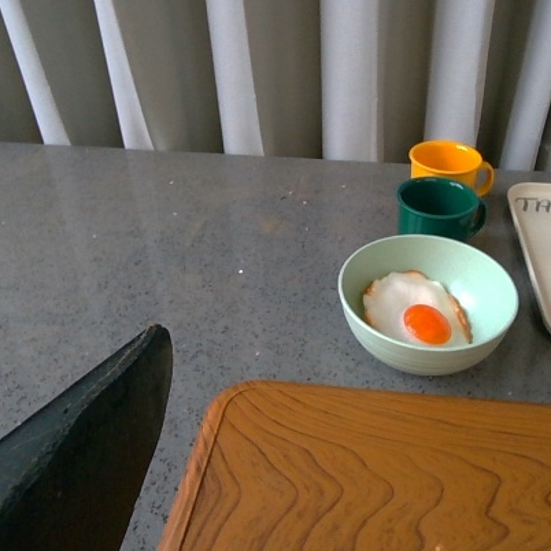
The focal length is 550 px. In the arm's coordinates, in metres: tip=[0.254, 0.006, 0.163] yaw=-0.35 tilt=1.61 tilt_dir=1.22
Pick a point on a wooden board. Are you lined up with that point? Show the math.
Wooden board: pixel (300, 465)
Where the gripper would land, going straight down: below the picture
Error right in the picture ≈ -0.025 m
Error up in the picture ≈ 0.138 m
Picture right, in the arm's axes = (cos(yaw), sin(yaw)) = (cos(-0.35), sin(-0.35)) = (0.939, -0.343)
Picture up, in the arm's axes = (-sin(yaw), cos(yaw)) = (0.343, 0.939)
Move = error right * picture right + error up * picture up = -0.025 * (0.939, -0.343) + 0.138 * (0.343, 0.939) = (0.024, 0.138) m
Goal = tip + move = (0.254, 0.006) + (0.024, 0.138) = (0.278, 0.144) m
Distance to move = sqrt(0.024^2 + 0.138^2) = 0.140 m
Lined up (within 0.02 m)? 0.140 >= 0.02, so no
